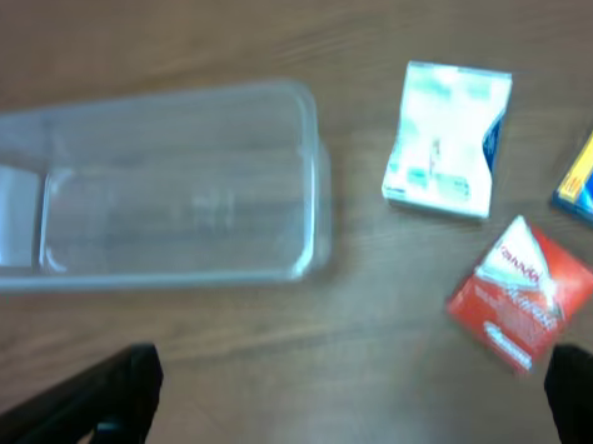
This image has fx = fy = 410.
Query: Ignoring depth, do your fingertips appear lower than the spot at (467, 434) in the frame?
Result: No.
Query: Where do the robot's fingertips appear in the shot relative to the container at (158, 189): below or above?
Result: Below.
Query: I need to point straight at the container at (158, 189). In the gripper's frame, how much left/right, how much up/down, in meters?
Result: 0.184 meters to the left; 0.066 meters down.
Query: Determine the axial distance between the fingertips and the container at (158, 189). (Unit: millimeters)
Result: 291 millimeters.
